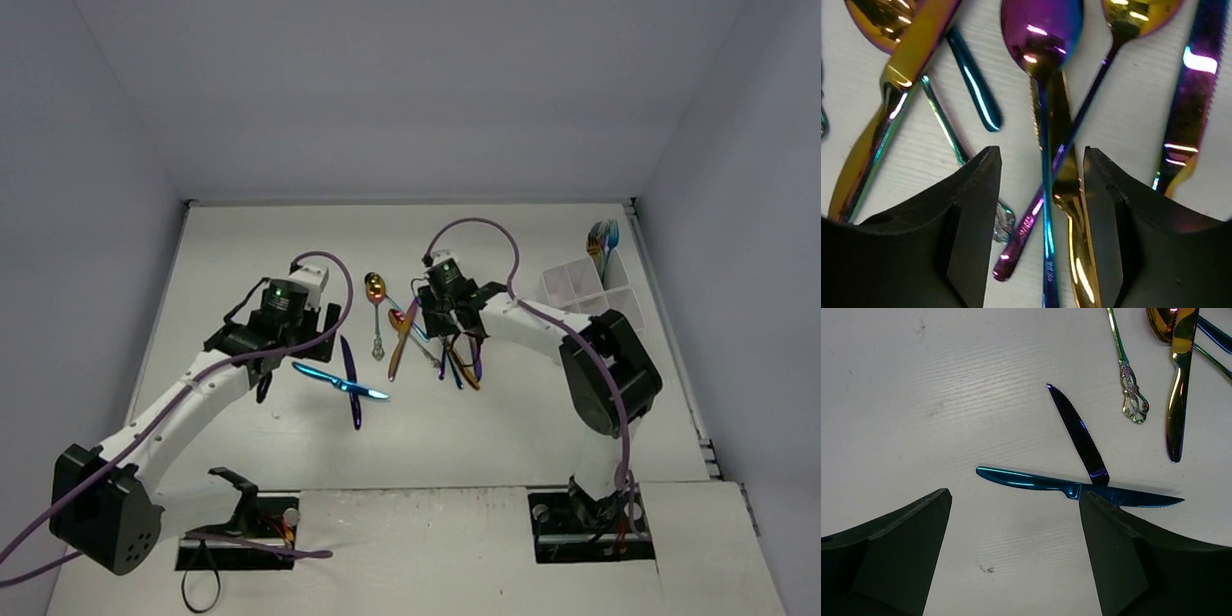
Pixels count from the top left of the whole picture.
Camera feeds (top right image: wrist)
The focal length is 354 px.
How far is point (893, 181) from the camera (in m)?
0.199
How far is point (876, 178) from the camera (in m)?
0.200
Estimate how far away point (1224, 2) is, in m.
0.162
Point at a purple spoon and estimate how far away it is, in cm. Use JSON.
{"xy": [1041, 13], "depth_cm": 15.8}
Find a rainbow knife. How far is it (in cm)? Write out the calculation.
Location: (1196, 71)
Edge pixels: (1181, 61), (1219, 70)
Apparent size = √((1219 - 1181)² + (70 - 61)²) = 39 px
Physical size ≈ 1.9 cm
Depth = focal length · physical size / apparent size = 354 · 1.9 / 39 = 17.2 cm
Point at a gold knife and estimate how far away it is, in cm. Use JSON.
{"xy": [1072, 250], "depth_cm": 19.6}
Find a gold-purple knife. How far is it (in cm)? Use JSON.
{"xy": [936, 10], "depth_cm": 16.7}
